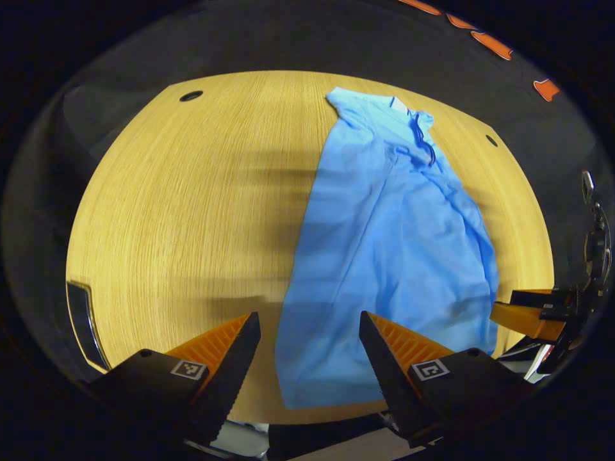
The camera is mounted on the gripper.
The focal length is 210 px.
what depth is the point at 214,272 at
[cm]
18.9

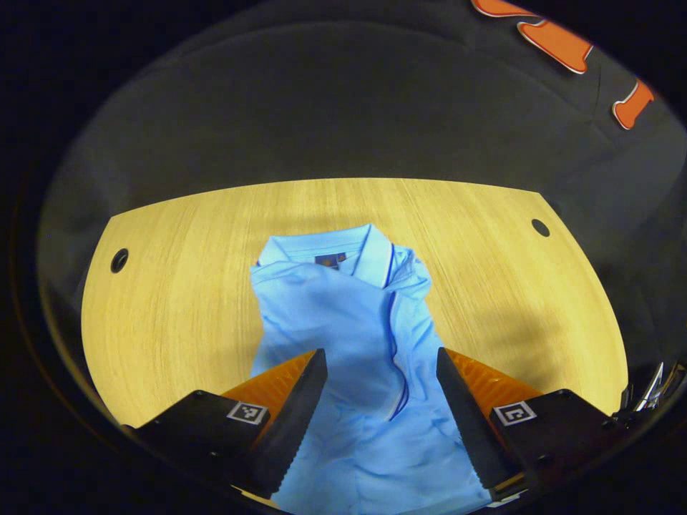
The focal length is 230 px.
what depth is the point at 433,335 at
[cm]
22.5

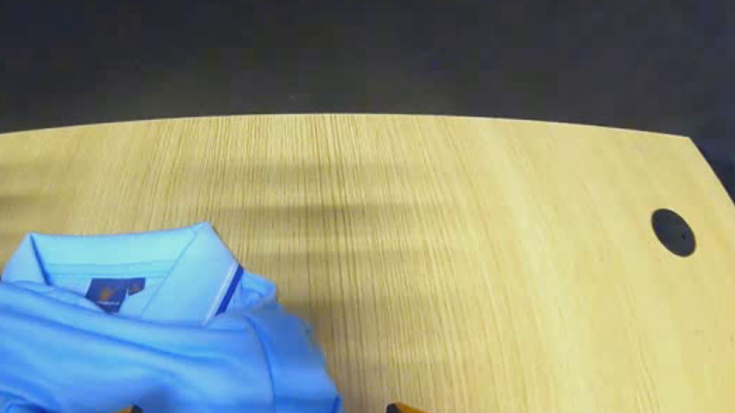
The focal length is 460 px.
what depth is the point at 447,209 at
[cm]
35.5

